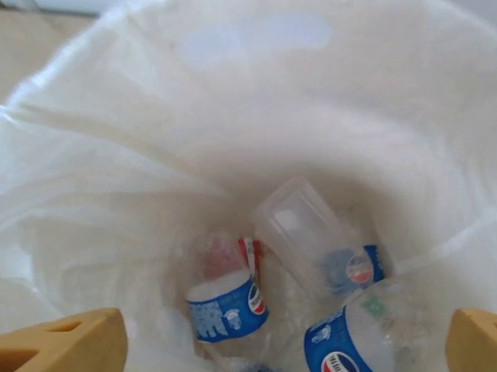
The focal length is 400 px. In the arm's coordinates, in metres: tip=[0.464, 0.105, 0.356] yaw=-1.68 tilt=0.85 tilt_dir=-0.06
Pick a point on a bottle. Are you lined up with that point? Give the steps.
Bottle: pixel (380, 338)
Where the gripper would land if lowered straight down: (303, 337)
Gap right in the picture ≈ 0.054 m
Gap up in the picture ≈ 0.000 m
Picture right, in the arm's axes = (cos(yaw), sin(yaw)) = (cos(-1.68), sin(-1.68)) = (-0.109, -0.994)
Picture up, in the arm's axes = (-sin(yaw), cos(yaw)) = (0.994, -0.109)
Move = gap right × picture right + gap up × picture up = 0.054 × (-0.109, -0.994) + 0.000 × (0.994, -0.109) = (-0.006, -0.054) m
Target = tip + move = (0.464, 0.105) + (-0.006, -0.054) = (0.458, 0.051) m
Distance to move = √((-0.006)² + (-0.054)²) = 0.054 m
Lined up (within 0.02 m)? 0.054 ≥ 0.02, so no
